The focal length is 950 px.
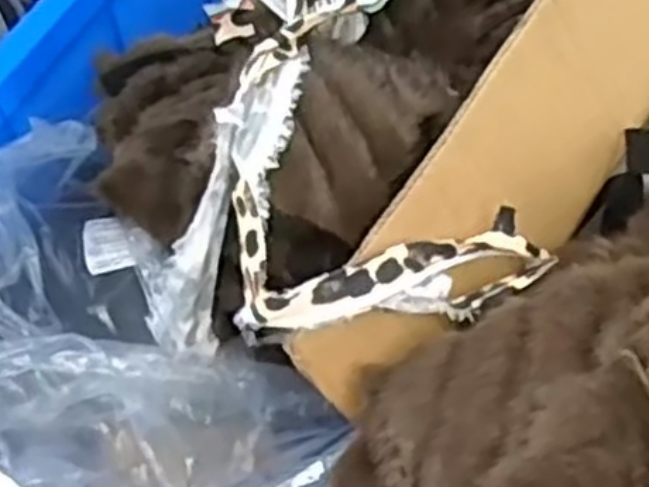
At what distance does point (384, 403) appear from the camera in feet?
1.497

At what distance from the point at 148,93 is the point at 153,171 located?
0.203ft

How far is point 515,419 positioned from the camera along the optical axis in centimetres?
42.7

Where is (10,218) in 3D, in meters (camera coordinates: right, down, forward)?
(-0.196, -0.016, 0.612)

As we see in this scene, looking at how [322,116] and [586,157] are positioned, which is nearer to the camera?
[322,116]

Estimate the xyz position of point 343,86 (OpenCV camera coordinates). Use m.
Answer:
(0.011, -0.090, 0.543)

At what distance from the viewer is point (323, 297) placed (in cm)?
44.5

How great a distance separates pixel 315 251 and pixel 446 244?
10.2 cm

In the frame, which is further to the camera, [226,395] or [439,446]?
[226,395]

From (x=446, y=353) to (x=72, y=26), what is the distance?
35.8cm

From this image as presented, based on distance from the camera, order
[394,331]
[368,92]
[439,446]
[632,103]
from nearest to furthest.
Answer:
[439,446]
[394,331]
[368,92]
[632,103]

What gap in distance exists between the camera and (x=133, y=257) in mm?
681

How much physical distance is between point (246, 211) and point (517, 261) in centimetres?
15.1

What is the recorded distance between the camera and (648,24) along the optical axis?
0.606 metres

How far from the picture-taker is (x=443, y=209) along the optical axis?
0.486 metres

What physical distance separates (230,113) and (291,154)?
0.038 m

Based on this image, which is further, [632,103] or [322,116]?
[632,103]

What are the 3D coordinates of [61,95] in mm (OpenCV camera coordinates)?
(-181, -103, 670)

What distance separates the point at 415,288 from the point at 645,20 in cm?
27.3

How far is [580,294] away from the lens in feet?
1.520

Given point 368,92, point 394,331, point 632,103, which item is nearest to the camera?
point 394,331

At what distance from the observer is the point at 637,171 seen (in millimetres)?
590

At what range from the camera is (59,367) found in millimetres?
520
